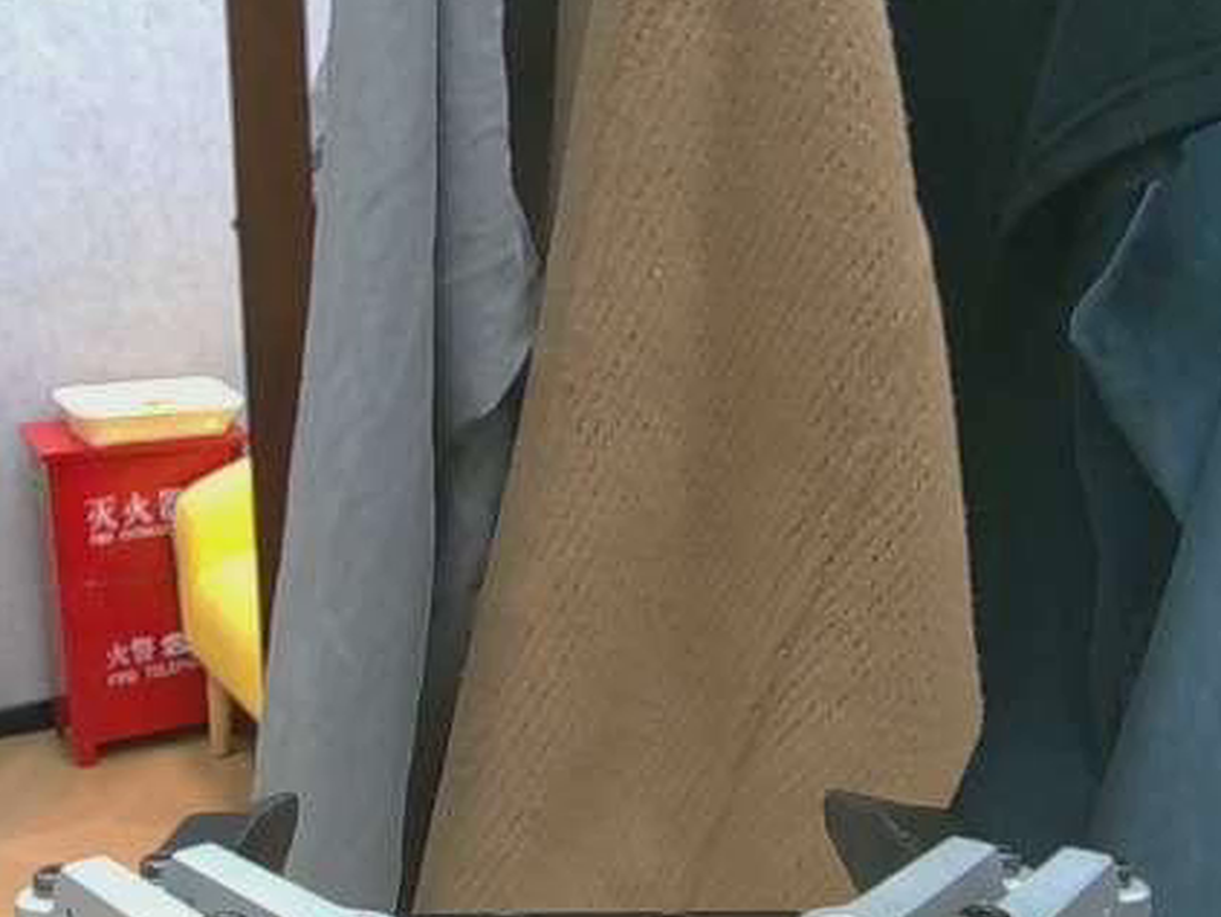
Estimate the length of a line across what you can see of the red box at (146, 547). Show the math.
Actual size ~ 51.3 cm
Opposite edges: (134, 448), (170, 729)
Size in the image = sqrt((170 - 134)**2 + (729 - 448)**2) = 283 px
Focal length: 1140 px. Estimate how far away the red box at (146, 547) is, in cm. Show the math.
Depth = focal length * actual size / size in the image = 1140 * 51.3 / 283 = 206.7 cm
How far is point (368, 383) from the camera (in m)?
0.295
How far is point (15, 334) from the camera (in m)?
1.958
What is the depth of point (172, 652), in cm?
200.5
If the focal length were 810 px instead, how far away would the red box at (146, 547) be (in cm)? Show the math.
Depth = focal length * actual size / size in the image = 810 * 51.3 / 283 = 146.8 cm
